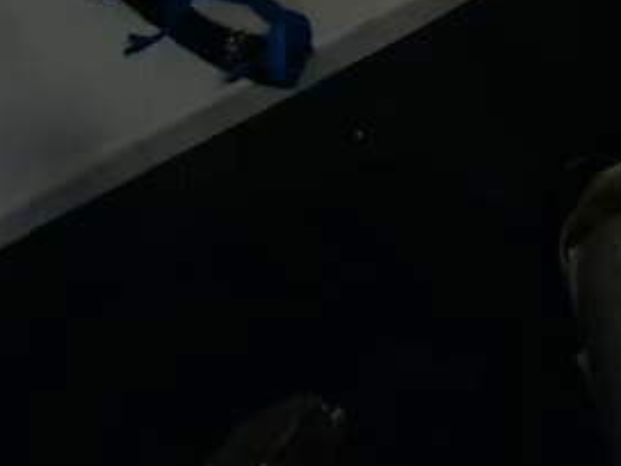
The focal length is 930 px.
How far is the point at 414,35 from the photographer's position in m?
0.511

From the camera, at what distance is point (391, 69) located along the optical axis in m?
0.513

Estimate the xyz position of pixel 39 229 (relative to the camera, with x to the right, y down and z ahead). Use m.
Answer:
(-0.145, -0.001, 0.546)

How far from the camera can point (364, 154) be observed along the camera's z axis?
51.8 centimetres

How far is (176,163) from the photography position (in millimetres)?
528

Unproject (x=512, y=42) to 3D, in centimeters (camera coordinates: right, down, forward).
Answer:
(11.3, -10.6, 51.4)

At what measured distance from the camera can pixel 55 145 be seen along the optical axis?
521 mm

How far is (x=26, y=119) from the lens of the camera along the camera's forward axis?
0.520 metres

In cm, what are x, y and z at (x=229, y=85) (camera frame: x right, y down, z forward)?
(-4.0, -7.7, 50.9)

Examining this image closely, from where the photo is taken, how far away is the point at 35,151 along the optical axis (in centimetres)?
52.4

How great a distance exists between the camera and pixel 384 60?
0.513m

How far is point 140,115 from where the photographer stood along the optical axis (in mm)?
513

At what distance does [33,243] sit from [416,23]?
243 millimetres
